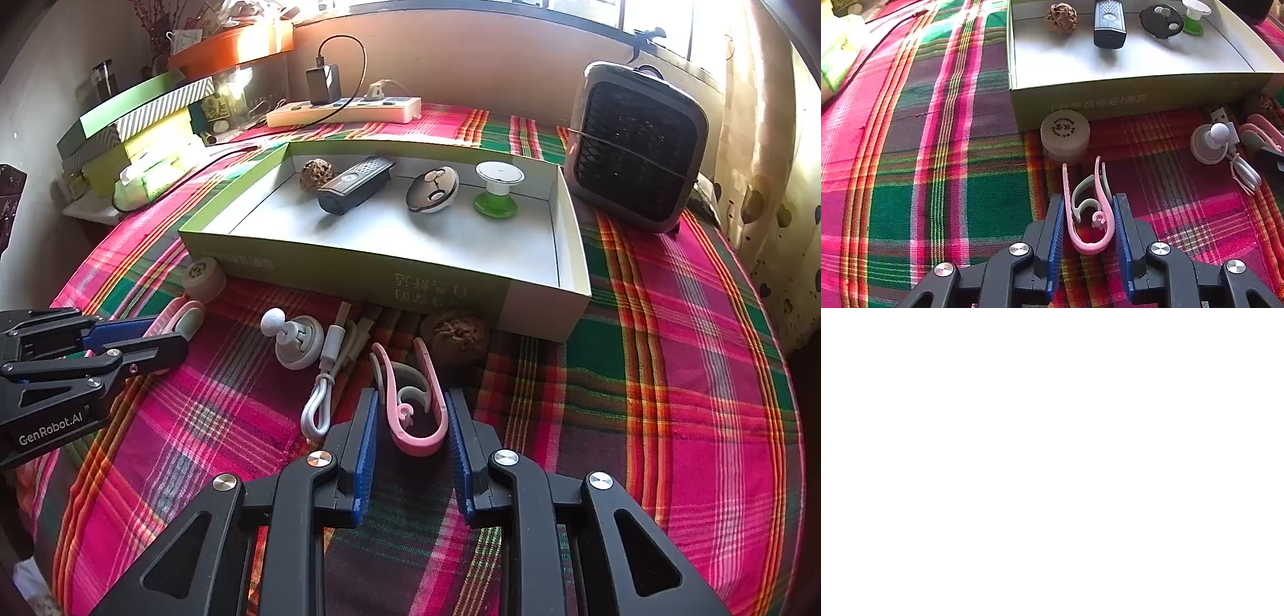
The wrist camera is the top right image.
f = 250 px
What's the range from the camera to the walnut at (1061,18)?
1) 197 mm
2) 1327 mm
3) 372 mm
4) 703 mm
1

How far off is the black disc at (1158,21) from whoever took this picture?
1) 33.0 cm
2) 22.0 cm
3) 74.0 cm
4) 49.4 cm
2

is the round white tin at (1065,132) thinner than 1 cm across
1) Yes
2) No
2

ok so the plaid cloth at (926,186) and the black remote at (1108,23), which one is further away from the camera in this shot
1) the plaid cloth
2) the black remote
2

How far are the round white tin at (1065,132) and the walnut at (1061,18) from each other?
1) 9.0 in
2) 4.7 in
2

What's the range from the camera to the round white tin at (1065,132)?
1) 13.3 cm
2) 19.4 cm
1

